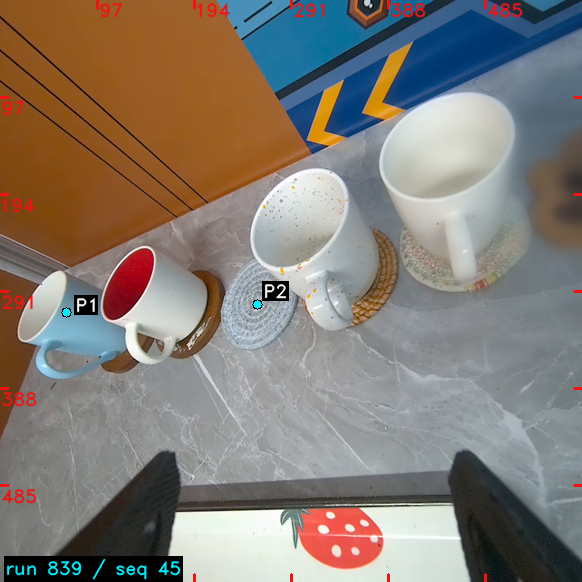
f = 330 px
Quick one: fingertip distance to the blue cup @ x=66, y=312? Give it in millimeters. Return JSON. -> {"estimate_mm": 390}
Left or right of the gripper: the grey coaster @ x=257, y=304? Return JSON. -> {"estimate": "left"}
